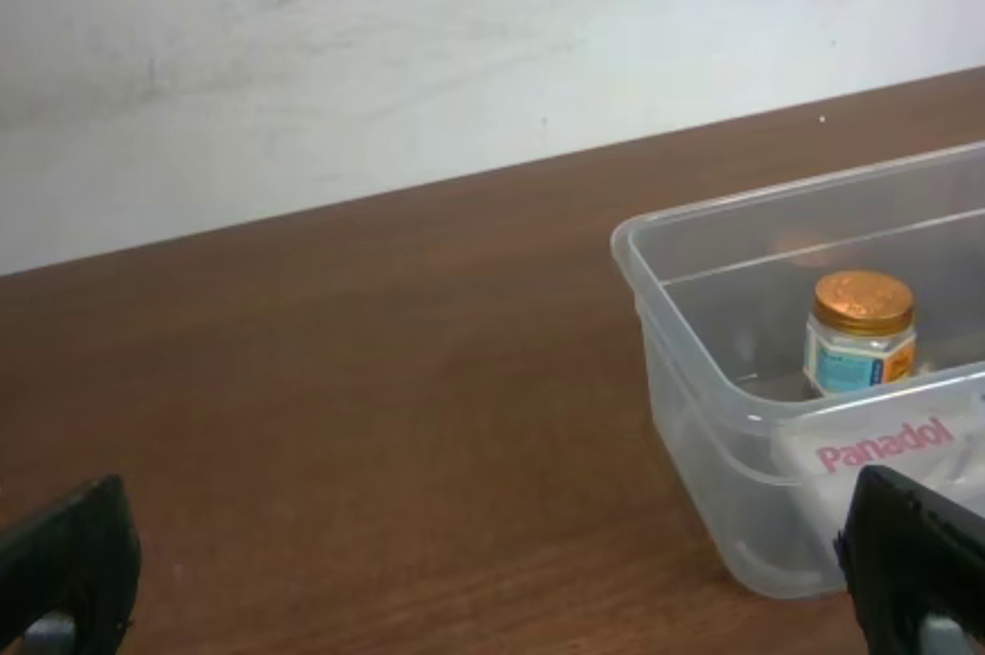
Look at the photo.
> Along the approach axis only, how far from the fingertips to the container at pixel [974, 217] (centimetres)?
23.6 cm more.
> quick check: the container at pixel [974, 217] left or right of the tool tip
Right, that's it.
> What distance along the pointing axis separates the jaws from the jar at pixel [864, 308] (centimetres)?
Approx. 19.9 cm.
